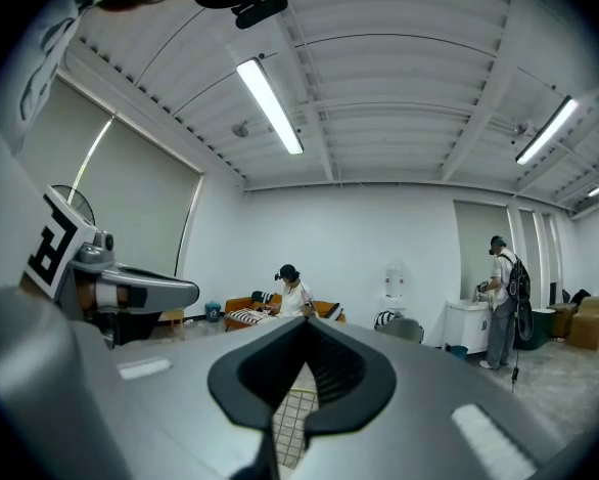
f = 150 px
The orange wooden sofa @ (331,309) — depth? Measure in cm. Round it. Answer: approximately 191 cm
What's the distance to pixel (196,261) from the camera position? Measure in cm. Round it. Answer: approximately 233 cm
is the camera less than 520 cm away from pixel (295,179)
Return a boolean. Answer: true
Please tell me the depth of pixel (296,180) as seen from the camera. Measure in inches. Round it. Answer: approximately 109 in
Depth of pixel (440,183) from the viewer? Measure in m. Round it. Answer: approximately 1.84 m
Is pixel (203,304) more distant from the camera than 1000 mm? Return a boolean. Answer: true
